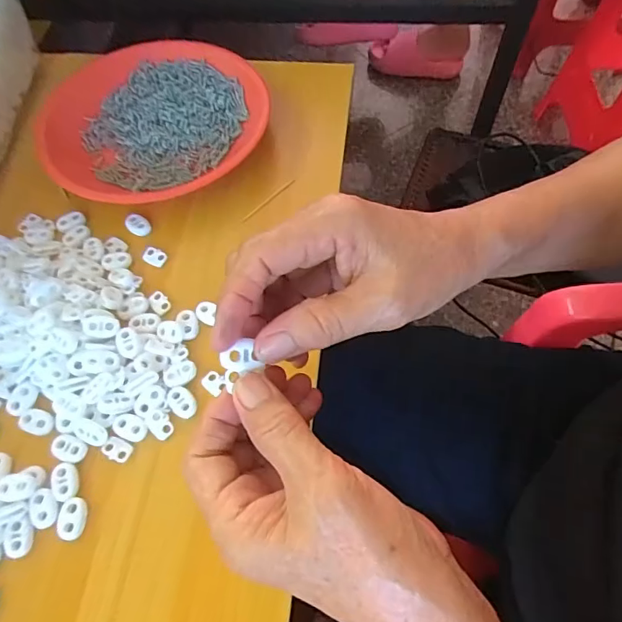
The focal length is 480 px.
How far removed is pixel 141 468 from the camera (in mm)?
297

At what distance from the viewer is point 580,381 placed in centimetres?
38.9

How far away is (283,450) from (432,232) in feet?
0.400

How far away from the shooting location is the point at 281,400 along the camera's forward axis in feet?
0.688

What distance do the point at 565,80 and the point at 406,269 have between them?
3.610 ft

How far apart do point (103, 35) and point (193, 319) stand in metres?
0.627

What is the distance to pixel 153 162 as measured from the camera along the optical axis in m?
0.412

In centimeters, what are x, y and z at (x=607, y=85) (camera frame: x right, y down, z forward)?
(75.5, -57.3, 122.6)

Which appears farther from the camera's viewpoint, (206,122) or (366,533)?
(206,122)

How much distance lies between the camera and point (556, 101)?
1106mm

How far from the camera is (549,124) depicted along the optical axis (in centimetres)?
114.6

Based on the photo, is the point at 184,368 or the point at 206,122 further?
the point at 206,122

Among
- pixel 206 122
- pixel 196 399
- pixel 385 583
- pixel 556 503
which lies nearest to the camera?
pixel 385 583

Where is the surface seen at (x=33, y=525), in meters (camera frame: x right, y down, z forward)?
(-0.161, 0.124, 0.279)

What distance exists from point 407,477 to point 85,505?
253 mm

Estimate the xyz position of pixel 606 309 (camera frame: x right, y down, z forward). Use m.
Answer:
(0.239, -0.001, 0.389)

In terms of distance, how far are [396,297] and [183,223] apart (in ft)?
0.762

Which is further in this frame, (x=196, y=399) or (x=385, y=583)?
(x=196, y=399)

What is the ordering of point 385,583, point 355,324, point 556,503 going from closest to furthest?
point 385,583
point 355,324
point 556,503

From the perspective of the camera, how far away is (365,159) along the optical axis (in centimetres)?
112.3

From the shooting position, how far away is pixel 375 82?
1.267 m

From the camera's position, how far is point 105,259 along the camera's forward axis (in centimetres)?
36.7

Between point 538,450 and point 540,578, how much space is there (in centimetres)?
9.1
